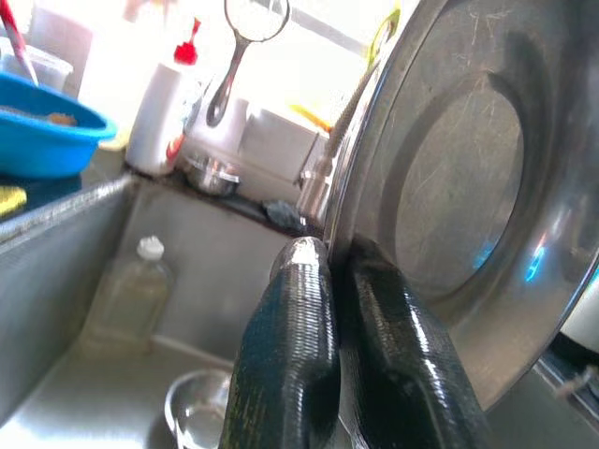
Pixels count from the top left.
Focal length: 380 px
Q: Need depth of point (364, 169) from the camera. Roughly is fine. Reply in plain English.
A: In this image, the depth of point (364, 169) is roughly 7 cm.
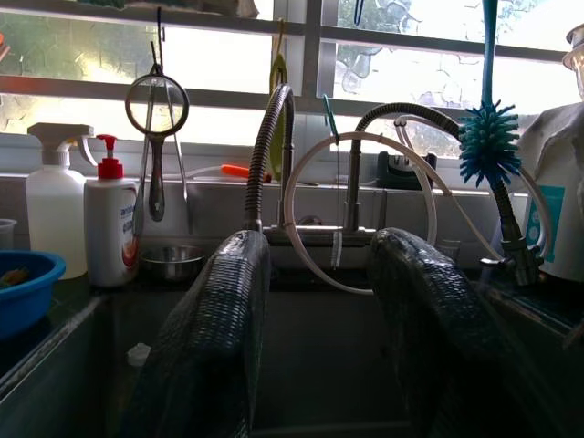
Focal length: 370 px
Q: Need depth of point (467, 144) from the camera. Roughly is fine. Reply in plain English.
A: In this image, the depth of point (467, 144) is roughly 38 cm.
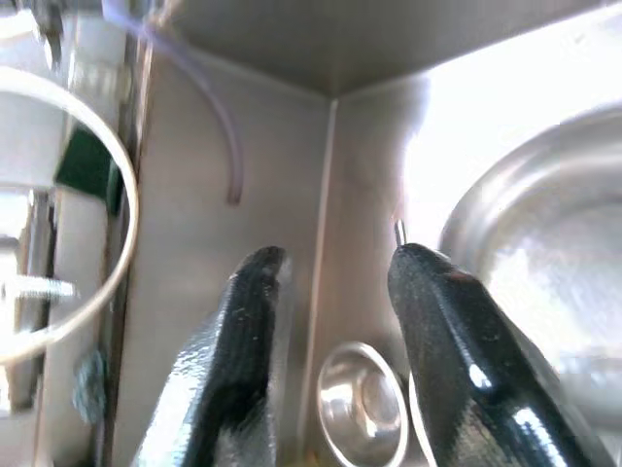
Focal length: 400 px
Q: Need depth of point (460, 127) from the camera. Roughly is fine. Reply in plain English.
A: In this image, the depth of point (460, 127) is roughly 34 cm.
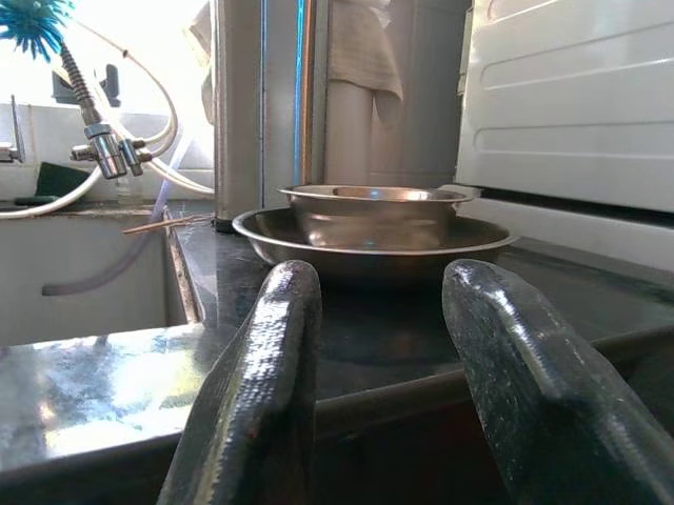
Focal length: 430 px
Q: Need depth of the stacked bowl @ (370, 216) from the camera. Roughly is fine. Reply in plain English.
A: In this image, the depth of the stacked bowl @ (370, 216) is roughly 29 cm.
